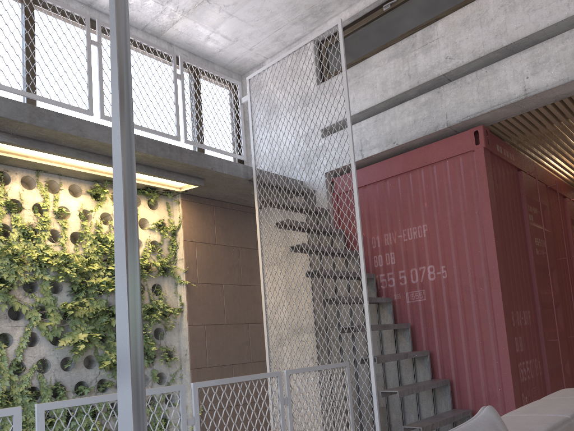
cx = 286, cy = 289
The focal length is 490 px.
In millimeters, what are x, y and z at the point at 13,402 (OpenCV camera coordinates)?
(-2457, 1010, 4419)

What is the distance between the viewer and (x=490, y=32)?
15.4 feet

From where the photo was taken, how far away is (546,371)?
5338 mm

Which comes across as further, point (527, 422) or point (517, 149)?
point (517, 149)

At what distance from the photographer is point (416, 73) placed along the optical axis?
5.22 metres

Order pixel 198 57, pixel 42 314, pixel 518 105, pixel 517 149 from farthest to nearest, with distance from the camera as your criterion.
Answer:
pixel 198 57 → pixel 517 149 → pixel 42 314 → pixel 518 105

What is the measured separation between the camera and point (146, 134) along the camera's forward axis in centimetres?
587

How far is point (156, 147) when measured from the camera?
15.5 feet

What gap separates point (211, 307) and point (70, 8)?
3310 mm

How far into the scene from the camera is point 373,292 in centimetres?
553

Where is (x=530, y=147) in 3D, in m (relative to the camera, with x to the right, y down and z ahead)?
(2.85, -1.66, 5.75)

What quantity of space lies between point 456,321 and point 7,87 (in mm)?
4462

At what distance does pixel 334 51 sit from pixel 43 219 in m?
3.97

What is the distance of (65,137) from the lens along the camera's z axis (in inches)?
165

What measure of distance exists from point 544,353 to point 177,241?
4343mm

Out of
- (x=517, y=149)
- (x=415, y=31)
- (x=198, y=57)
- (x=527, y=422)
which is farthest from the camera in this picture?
(x=198, y=57)

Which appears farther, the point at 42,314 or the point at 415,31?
the point at 415,31

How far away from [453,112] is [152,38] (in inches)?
149

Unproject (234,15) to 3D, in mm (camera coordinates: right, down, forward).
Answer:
(-630, -3258, 5847)

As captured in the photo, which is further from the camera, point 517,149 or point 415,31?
point 517,149

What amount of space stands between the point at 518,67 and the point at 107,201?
4.30 meters

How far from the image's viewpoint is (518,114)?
4788mm

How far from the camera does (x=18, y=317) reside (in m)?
4.71
